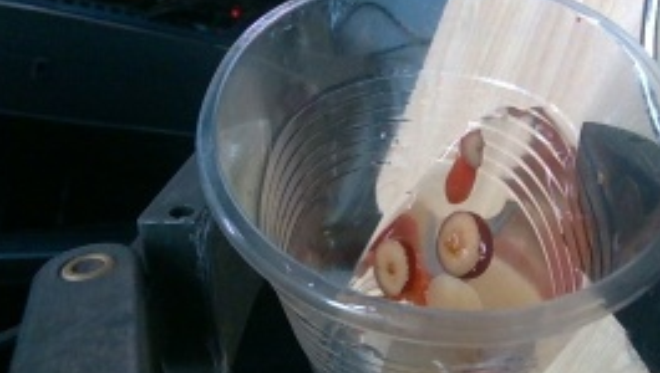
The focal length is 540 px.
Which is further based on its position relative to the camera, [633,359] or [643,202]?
[633,359]

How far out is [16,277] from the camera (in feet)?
3.690

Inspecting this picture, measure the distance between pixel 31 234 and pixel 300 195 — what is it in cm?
120.7

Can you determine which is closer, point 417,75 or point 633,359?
point 417,75

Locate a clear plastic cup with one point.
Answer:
[444, 207]

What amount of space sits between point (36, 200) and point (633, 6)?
47.34 inches

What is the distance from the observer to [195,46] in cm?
118.6

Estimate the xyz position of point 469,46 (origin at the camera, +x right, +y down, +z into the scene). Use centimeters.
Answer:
(3.0, -3.0, 11.2)

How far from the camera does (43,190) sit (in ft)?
3.858

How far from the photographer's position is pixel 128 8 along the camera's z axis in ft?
5.763

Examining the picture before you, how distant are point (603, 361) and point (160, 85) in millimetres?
1098

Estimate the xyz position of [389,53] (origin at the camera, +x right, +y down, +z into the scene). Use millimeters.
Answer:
(13, -29, 115)

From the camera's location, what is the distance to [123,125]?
1184 millimetres

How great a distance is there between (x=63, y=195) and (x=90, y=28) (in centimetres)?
35.7

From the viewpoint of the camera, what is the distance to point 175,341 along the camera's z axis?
0.270ft

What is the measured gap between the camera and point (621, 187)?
88 millimetres

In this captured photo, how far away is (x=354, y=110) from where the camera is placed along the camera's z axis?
0.411 feet
